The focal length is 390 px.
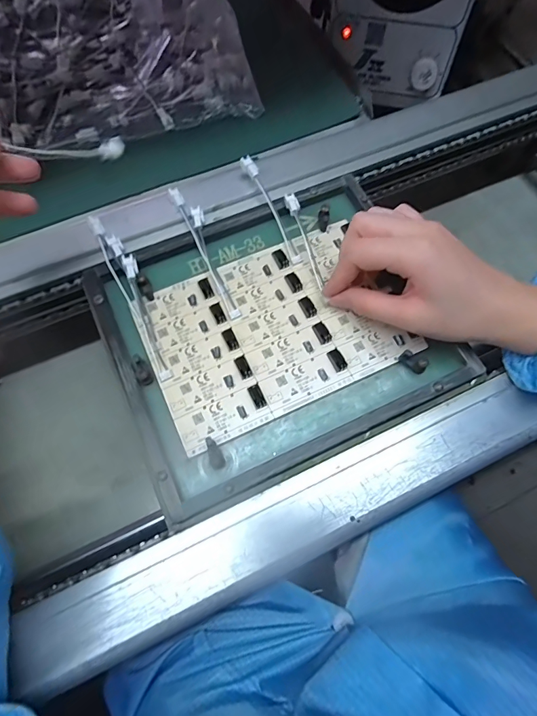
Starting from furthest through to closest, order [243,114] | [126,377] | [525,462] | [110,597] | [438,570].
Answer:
[525,462] → [438,570] → [243,114] → [126,377] → [110,597]

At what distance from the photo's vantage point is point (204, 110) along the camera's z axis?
0.36 meters

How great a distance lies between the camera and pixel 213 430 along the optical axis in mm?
275

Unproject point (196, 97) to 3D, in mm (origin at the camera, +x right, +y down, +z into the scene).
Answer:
(-68, -244, 367)

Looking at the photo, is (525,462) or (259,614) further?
(525,462)

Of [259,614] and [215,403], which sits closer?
[215,403]

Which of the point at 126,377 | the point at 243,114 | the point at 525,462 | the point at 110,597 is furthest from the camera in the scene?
the point at 525,462

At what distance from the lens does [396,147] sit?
1.162ft

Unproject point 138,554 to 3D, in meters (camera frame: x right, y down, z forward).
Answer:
(-0.082, 0.125, 0.248)

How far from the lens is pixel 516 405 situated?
274 mm

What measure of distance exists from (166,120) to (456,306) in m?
0.30

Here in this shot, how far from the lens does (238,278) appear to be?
315 mm

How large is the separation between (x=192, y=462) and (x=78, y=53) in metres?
0.41

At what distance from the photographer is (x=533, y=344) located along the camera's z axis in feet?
0.82

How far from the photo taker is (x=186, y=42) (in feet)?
1.25

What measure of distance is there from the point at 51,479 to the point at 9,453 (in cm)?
5.1

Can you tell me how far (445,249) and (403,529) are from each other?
12.55 inches

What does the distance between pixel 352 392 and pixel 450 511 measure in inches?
10.39

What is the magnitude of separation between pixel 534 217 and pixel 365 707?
20.13 inches

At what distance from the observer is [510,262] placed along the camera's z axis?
43.5 centimetres

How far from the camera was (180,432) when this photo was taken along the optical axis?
274 mm

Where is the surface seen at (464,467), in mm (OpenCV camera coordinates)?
(130, 73, 259)

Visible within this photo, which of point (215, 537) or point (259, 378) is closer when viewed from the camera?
point (215, 537)
